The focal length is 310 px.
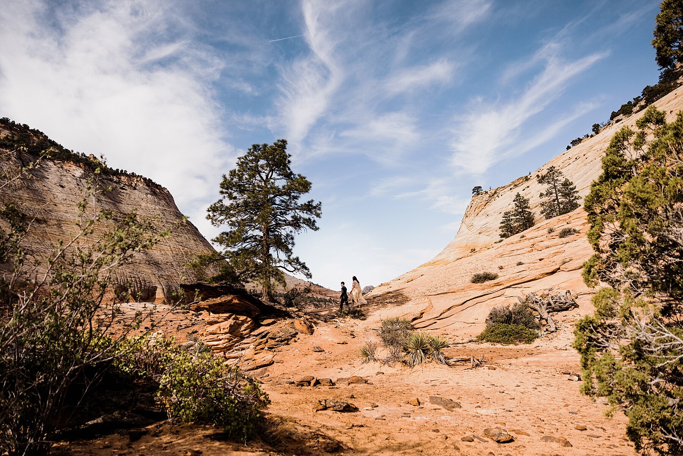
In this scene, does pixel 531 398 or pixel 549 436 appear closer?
pixel 549 436

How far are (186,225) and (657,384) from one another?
37.5 metres

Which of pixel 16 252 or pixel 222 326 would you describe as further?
pixel 222 326

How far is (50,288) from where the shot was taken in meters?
3.71

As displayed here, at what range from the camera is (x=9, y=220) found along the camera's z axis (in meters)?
3.81

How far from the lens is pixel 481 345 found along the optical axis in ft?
44.0

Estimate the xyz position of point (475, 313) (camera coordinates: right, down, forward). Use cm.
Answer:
(741, 475, 1692)

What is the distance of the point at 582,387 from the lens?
4.80 meters

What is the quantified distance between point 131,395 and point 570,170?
64.8 m

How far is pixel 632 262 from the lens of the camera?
5.02 m

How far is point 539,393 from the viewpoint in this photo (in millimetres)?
7770

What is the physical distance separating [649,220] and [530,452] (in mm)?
4150

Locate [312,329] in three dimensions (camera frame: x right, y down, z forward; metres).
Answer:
(-1.58, 5.51, 16.61)

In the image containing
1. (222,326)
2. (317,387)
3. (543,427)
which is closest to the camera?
(543,427)

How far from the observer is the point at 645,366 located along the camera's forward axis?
4379 mm

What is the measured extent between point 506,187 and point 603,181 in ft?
237

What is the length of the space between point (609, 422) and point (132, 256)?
9058mm

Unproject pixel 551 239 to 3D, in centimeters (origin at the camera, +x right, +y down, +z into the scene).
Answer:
(1802, 94, 2616)

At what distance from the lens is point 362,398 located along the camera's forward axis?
7.74 m

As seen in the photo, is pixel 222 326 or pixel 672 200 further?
pixel 222 326

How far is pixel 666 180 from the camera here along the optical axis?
4660 millimetres

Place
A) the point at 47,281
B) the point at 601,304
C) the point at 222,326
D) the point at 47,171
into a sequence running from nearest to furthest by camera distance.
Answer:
the point at 47,281 → the point at 601,304 → the point at 222,326 → the point at 47,171

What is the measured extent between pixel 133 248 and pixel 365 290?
66175mm
